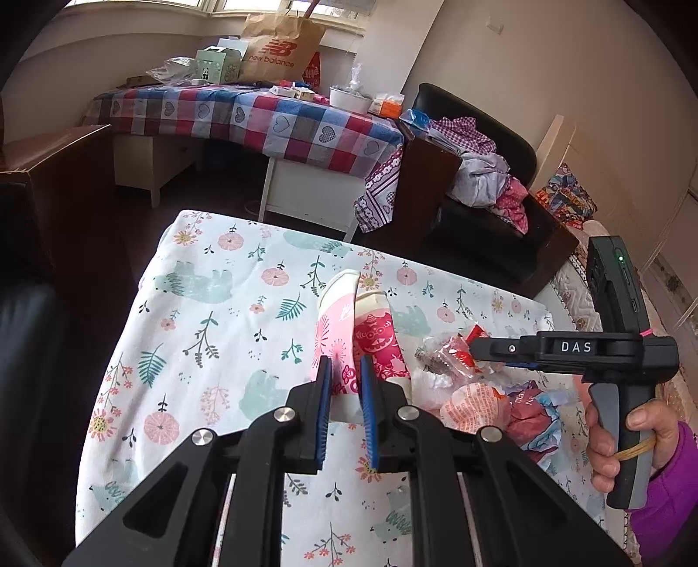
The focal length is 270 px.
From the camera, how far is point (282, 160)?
0.833 meters

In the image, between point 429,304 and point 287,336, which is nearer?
point 287,336

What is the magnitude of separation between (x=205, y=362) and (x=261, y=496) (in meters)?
0.137

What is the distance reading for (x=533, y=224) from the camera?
1.008m

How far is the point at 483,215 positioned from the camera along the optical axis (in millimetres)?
946

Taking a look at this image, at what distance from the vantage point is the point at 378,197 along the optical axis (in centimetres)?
83.6

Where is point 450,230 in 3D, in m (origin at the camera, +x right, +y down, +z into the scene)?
(0.369, -0.233, 0.887)

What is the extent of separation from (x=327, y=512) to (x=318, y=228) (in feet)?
3.491

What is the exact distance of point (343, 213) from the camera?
0.963m

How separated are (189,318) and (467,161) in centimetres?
119.8

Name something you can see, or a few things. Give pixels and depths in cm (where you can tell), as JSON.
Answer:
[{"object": "checked cloth", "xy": [262, 118], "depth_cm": 67.9}, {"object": "floral-cloth table", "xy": [210, 314], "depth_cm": 18.2}, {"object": "dark armchair", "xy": [465, 236], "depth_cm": 90.1}, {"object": "dark cabinet", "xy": [57, 192]}, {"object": "paper shopping bag", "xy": [279, 48]}]

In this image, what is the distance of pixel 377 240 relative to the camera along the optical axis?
958 millimetres

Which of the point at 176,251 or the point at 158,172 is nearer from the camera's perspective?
the point at 176,251

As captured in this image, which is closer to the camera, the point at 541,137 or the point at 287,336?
the point at 287,336

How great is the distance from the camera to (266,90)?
0.738 m

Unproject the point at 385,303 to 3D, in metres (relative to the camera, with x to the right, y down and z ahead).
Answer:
(0.022, 0.004, 0.156)

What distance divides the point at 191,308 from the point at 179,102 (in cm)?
92.0

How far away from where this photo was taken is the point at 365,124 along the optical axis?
2.331 feet
